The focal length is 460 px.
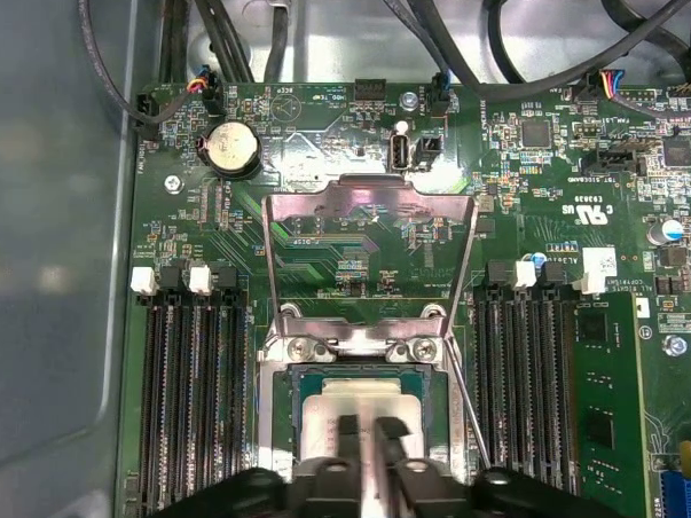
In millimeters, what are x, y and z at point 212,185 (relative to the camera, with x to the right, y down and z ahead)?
(-53, -29, 181)

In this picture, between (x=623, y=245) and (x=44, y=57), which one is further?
(x=623, y=245)

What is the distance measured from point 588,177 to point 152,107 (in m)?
0.176

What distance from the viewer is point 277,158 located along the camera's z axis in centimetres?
18.3

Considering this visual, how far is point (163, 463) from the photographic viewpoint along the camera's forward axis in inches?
6.42

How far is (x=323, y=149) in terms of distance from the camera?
18.4 cm

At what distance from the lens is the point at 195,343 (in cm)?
16.9

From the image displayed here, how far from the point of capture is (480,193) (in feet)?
0.597

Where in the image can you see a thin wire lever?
(472,414)

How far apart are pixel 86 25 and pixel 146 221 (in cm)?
6.9

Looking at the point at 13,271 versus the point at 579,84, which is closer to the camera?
the point at 13,271

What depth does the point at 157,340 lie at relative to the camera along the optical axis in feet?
0.552

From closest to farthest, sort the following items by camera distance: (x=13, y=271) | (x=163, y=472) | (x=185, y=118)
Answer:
1. (x=13, y=271)
2. (x=163, y=472)
3. (x=185, y=118)

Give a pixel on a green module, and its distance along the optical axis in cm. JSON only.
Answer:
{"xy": [605, 409], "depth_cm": 15.0}

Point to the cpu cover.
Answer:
(371,198)

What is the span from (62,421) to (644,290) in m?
0.211

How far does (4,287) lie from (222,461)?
0.094 m

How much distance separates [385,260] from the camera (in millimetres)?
177

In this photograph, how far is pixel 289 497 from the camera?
0.102m

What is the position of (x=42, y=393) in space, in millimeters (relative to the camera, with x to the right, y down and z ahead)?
(-87, 39, 128)

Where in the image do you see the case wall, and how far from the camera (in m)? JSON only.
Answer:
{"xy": [46, 271], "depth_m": 0.130}
